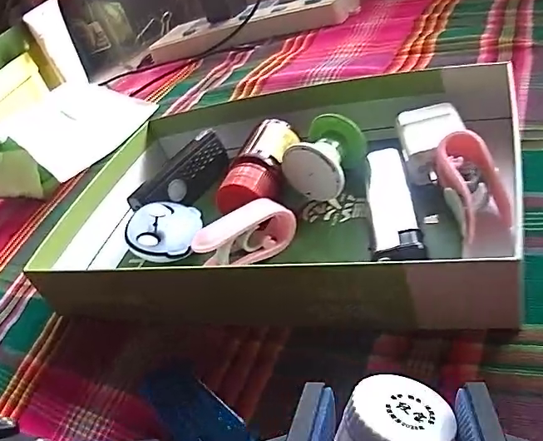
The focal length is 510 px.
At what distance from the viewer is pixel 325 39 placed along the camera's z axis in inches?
18.34

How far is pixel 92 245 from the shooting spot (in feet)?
0.99

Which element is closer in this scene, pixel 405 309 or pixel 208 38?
pixel 405 309

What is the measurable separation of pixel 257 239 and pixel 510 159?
12.9 centimetres

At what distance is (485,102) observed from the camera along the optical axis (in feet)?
0.84

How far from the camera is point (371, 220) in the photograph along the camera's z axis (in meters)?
0.22

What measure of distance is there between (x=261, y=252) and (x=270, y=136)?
6.8 centimetres

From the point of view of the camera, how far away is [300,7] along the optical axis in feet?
1.65

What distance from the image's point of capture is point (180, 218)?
27.1 cm

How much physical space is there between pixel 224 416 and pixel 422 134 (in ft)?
0.52

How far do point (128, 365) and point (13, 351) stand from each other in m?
0.10

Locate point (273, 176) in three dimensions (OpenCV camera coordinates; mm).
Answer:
(1, -22, 257)

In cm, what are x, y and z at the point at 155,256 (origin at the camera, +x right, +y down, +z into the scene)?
(-5.8, 1.7, 24.8)

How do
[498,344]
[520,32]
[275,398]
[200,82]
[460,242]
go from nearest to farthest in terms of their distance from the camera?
[498,344]
[275,398]
[460,242]
[520,32]
[200,82]

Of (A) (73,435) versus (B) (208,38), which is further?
(B) (208,38)

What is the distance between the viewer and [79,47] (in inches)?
29.71

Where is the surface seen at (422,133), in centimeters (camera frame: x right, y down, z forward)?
(7.1, -4.3, 23.8)

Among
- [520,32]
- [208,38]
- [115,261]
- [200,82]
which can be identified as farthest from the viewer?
[208,38]

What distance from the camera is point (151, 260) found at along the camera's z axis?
0.25 metres

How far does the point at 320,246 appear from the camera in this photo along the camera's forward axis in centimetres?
23.3

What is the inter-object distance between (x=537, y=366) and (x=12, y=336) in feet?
0.95

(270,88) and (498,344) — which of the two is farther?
(270,88)
